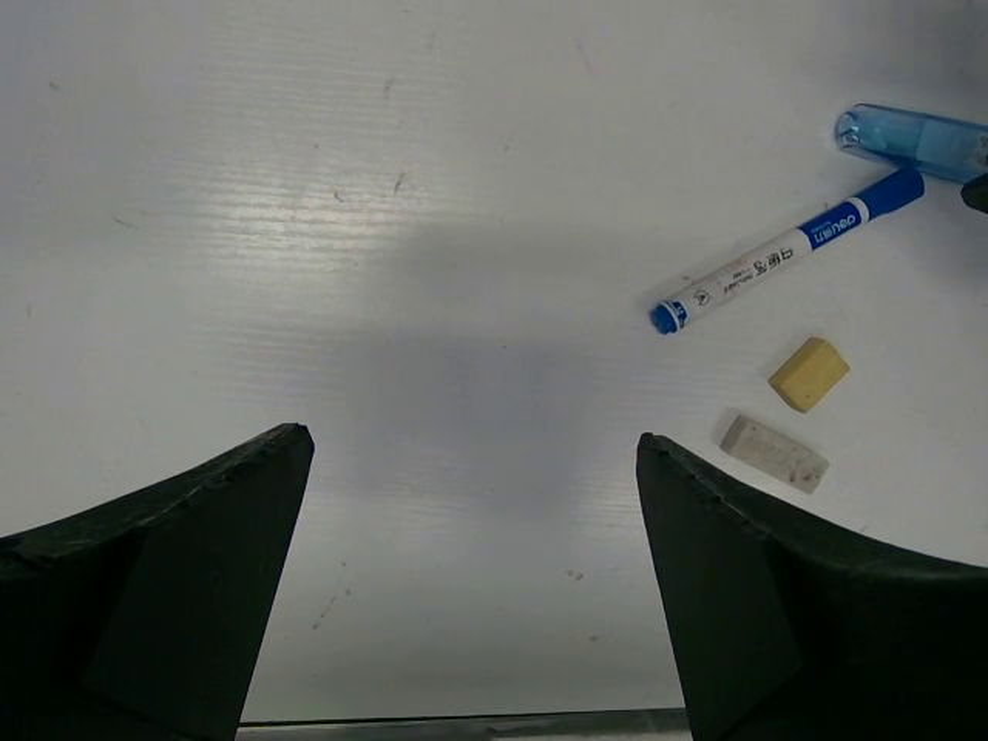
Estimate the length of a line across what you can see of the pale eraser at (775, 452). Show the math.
Actual size: about 2.1 cm
Edges: (765, 473), (784, 436)
Apparent size = sqrt((784 - 765)^2 + (473 - 436)^2) = 42 px
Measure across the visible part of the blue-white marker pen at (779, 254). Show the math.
Actual size: about 14.7 cm
Edges: (655, 323), (920, 177)
Apparent size = sqrt((920 - 655)^2 + (323 - 177)^2) = 303 px
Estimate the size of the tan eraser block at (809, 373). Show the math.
Actual size: about 3.5 cm
Edges: (784, 399), (834, 349)
Apparent size = sqrt((834 - 784)^2 + (399 - 349)^2) = 71 px
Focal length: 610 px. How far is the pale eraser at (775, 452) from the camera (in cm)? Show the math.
Distance from the camera = focal length * actual size / apparent size = 610 * 2.1 / 42 = 30.5 cm
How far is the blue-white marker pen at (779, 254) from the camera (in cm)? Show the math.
Distance from the camera = focal length * actual size / apparent size = 610 * 14.7 / 303 = 29.6 cm
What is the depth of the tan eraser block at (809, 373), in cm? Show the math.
Distance from the camera = focal length * actual size / apparent size = 610 * 3.5 / 71 = 30.1 cm
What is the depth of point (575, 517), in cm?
30.8
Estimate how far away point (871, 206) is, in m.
0.285
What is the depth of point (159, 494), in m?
0.097
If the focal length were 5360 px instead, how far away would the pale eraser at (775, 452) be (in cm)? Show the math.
Distance from the camera = focal length * actual size / apparent size = 5360 * 2.1 / 42 = 268.0 cm
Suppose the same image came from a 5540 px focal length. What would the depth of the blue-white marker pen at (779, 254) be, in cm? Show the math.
Distance from the camera = focal length * actual size / apparent size = 5540 * 14.7 / 303 = 268.8 cm
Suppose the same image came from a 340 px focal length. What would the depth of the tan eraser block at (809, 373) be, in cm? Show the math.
Distance from the camera = focal length * actual size / apparent size = 340 * 3.5 / 71 = 16.8 cm
